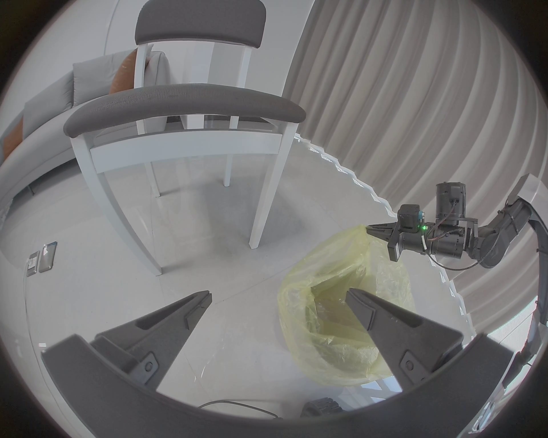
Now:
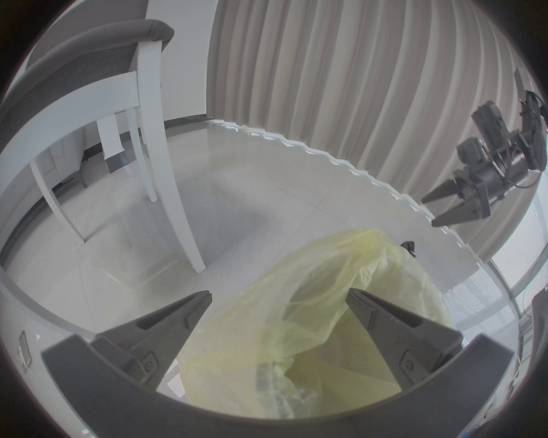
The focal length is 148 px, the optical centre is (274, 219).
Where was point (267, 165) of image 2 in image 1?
[317, 185]
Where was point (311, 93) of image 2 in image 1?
[373, 131]
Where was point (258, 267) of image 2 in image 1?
[292, 259]
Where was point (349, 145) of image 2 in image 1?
[393, 187]
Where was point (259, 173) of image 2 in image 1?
[310, 190]
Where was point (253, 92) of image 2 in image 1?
[323, 113]
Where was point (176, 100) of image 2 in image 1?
hidden
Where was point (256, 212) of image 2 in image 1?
[300, 221]
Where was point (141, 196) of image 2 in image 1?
[217, 177]
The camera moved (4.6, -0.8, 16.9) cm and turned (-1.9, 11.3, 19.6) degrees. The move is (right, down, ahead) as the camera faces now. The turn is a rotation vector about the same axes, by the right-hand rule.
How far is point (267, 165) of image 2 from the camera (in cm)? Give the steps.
Same point in image 1: (317, 185)
Lens distortion: small
Without the rotation = (317, 185) rotated by (1.9, -11.3, -19.6) degrees = (273, 174)
Disparity in y = 174 - 165 = 9 px, too small to triangulate
Depth by eye ~ 83.5 cm
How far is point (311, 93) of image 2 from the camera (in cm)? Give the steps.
Same point in image 1: (373, 131)
Lens distortion: too large to triangulate
Depth by eye ~ 94.6 cm
